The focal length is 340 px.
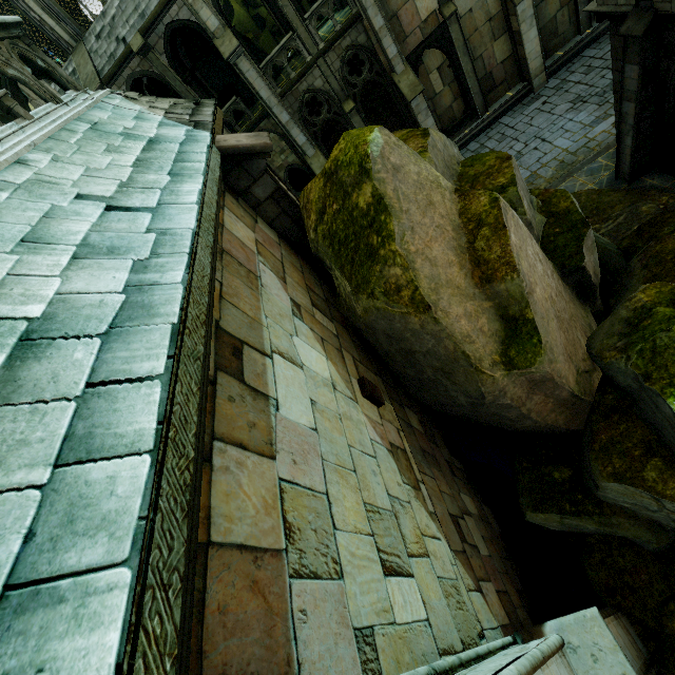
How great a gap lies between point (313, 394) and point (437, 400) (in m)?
2.64

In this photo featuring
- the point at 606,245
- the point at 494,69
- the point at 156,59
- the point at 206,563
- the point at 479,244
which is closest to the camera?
the point at 206,563

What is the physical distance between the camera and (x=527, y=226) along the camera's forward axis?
571cm

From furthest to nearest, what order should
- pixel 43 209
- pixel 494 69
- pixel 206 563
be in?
pixel 494 69
pixel 43 209
pixel 206 563

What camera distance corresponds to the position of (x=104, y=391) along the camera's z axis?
1.70 metres

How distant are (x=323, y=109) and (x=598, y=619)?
21524 millimetres

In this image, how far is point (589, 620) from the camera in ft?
12.1

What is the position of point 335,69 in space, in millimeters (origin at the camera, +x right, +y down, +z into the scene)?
(-80, -13570, 17062)

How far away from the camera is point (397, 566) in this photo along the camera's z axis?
3.26 metres

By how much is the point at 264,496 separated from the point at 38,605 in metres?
1.41

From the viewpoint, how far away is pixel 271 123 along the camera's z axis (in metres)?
18.1

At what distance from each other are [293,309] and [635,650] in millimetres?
6477

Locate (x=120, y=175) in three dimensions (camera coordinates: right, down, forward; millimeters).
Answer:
(-2332, -1742, 3631)

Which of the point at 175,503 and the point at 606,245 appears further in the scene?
the point at 606,245

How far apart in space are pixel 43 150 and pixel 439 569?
251 inches

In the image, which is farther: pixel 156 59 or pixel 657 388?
pixel 156 59

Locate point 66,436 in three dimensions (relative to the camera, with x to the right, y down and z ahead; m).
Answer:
(-1.22, 0.44, 1.52)

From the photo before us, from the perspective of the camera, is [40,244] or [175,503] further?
[40,244]

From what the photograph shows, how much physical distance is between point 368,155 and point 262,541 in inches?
171

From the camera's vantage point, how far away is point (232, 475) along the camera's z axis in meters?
2.28

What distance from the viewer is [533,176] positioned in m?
16.0

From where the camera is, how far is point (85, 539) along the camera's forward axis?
1230 millimetres

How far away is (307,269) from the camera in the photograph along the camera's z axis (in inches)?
269
